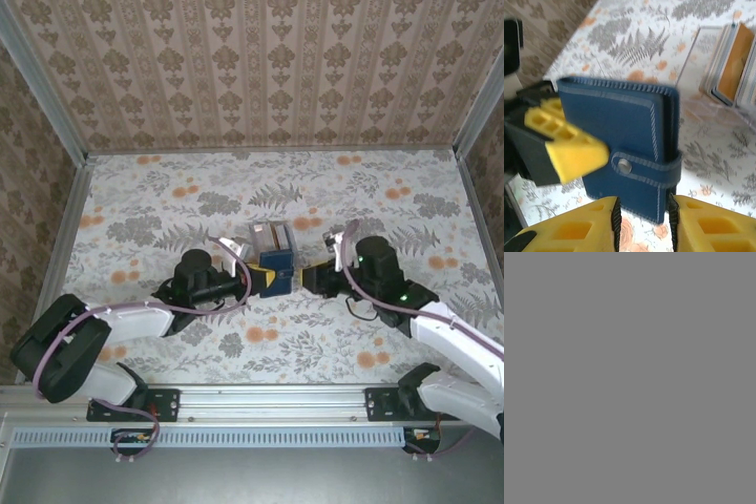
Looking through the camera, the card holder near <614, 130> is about 5 in away.
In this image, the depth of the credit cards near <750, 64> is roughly 8 in.
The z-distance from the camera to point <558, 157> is 5 in.
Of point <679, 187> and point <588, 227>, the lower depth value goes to point <588, 227>.
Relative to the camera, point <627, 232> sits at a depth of 11 in.
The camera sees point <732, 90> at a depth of 8 in.
